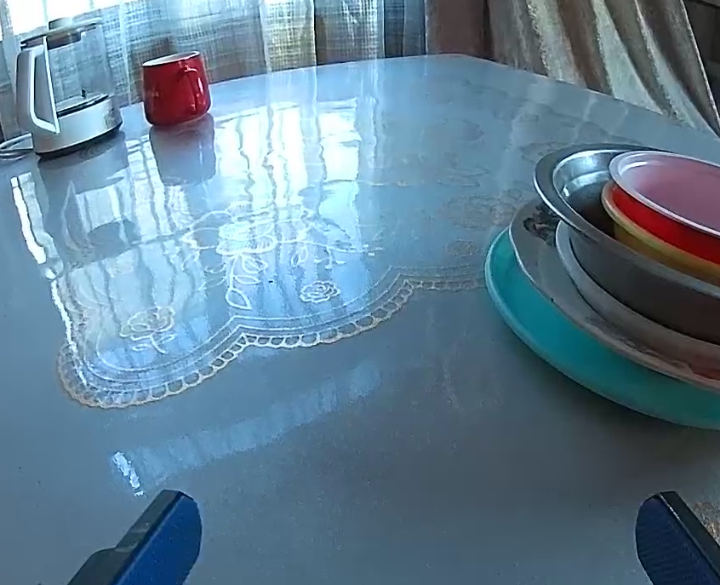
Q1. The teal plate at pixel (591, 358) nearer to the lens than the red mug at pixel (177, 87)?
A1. Yes

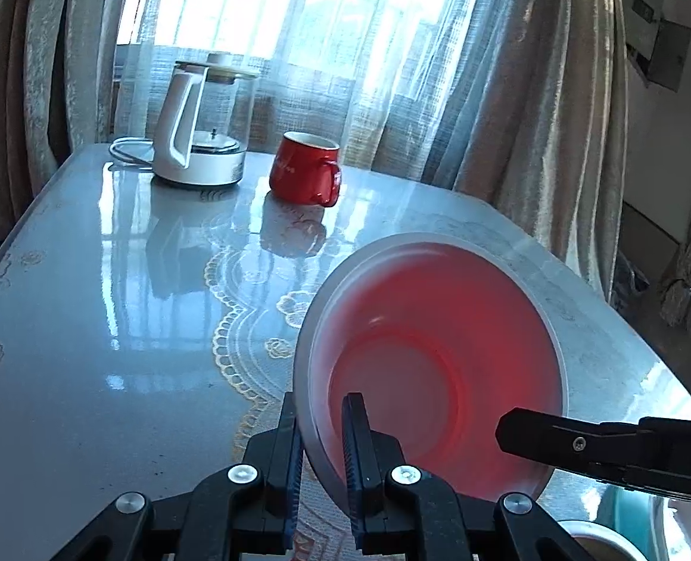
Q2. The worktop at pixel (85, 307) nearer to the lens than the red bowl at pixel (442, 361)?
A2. No

